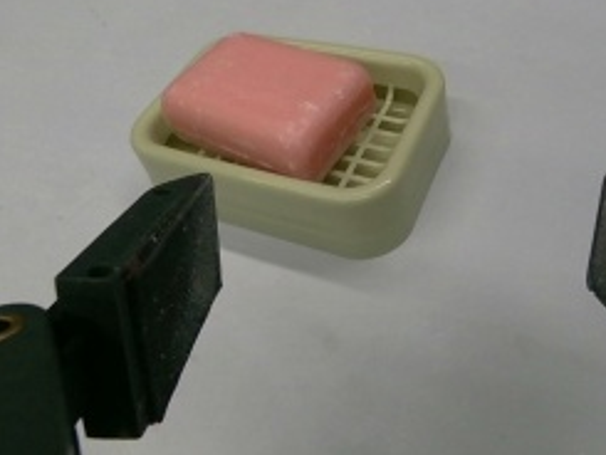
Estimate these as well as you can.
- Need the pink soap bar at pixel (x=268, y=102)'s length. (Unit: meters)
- Looks like 0.079 meters.
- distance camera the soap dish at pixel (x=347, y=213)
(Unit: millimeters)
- 188 millimeters.
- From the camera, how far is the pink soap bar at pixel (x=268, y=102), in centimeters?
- Maybe 20.4 centimeters.
